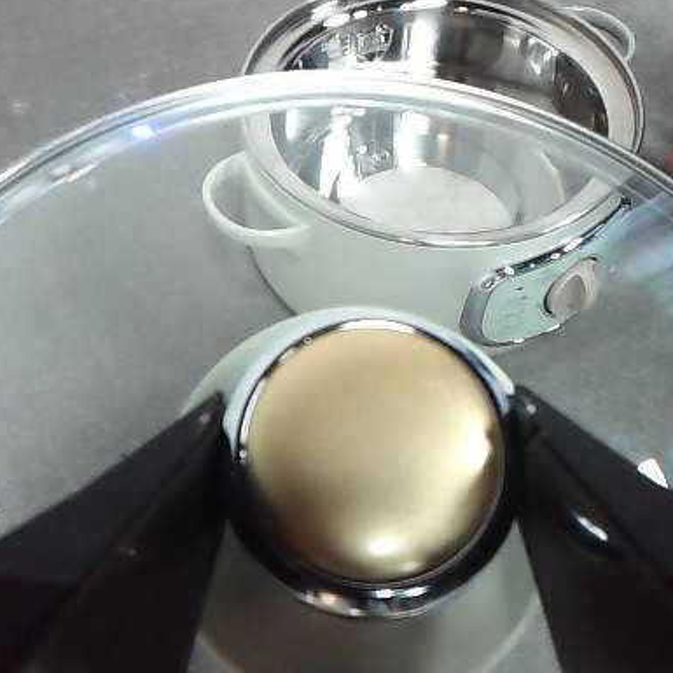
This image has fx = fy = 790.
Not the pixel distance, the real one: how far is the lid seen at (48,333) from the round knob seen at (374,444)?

18.2 in

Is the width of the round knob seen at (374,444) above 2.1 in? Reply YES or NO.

NO

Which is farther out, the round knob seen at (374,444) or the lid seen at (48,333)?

the lid

